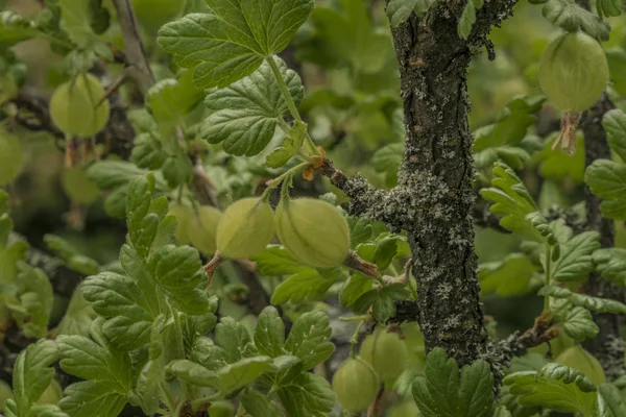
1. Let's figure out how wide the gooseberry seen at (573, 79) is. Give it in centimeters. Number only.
1.5
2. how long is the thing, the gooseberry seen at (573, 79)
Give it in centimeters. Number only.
2.6
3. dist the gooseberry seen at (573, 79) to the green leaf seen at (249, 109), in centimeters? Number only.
7.0
